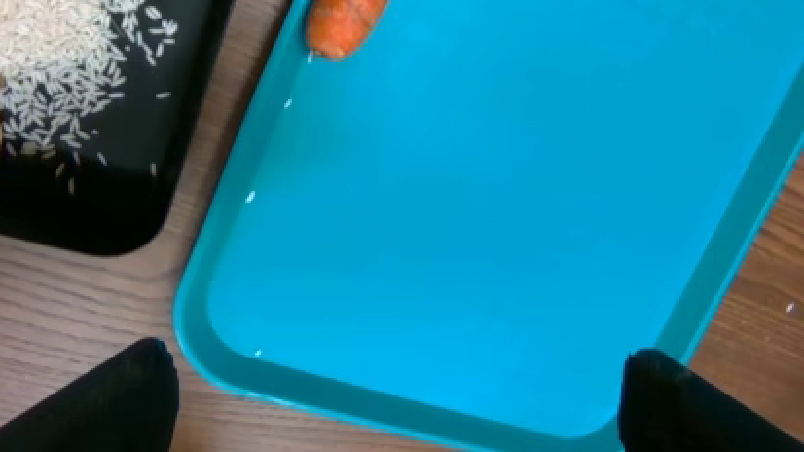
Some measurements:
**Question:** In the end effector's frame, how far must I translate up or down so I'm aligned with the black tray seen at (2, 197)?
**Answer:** 7.1 cm down.

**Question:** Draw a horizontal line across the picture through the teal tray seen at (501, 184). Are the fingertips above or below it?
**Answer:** Below.

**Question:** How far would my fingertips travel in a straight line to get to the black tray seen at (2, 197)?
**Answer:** Roughly 25.7 cm.

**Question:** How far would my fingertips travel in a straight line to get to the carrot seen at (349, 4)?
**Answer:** Roughly 20.6 cm.

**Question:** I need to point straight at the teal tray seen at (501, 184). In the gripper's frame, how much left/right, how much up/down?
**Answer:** 5.5 cm right; 9.8 cm down.

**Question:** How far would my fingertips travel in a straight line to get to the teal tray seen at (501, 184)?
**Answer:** Roughly 25.9 cm.

